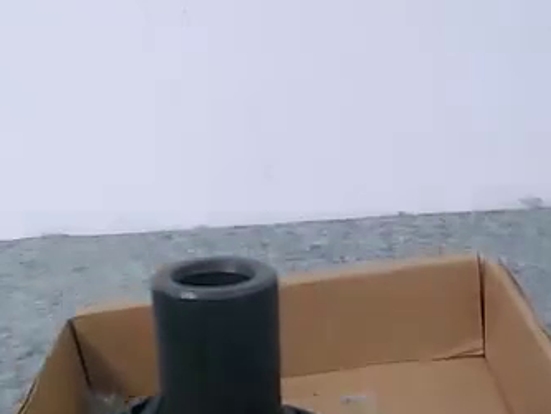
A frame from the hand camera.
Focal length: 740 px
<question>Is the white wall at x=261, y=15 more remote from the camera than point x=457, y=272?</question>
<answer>yes</answer>
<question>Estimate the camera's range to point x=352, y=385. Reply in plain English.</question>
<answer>It's 27.0 cm away.</answer>
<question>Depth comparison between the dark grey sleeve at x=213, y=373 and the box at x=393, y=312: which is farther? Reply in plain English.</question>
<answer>The box is more distant.</answer>
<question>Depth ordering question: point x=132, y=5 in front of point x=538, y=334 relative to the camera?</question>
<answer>no</answer>
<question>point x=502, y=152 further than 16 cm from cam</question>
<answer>yes</answer>
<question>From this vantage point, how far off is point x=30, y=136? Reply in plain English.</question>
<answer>It's roughly 45.1 cm from the lens.</answer>
